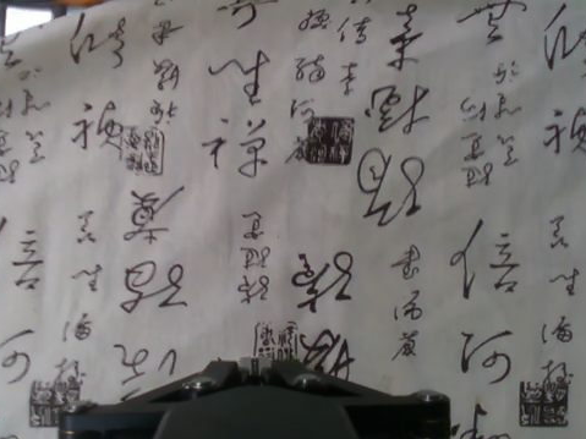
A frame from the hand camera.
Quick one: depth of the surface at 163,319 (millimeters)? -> Close to 348 millimeters.
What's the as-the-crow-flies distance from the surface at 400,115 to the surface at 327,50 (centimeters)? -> Roughly 6 centimeters in a straight line.
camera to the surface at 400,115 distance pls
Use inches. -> 14 inches, roughly.
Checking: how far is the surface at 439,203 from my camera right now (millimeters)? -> 364 millimeters or so.
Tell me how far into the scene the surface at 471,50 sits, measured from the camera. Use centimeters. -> I'd estimate 37 centimeters.
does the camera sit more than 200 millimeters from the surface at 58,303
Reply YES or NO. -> YES.
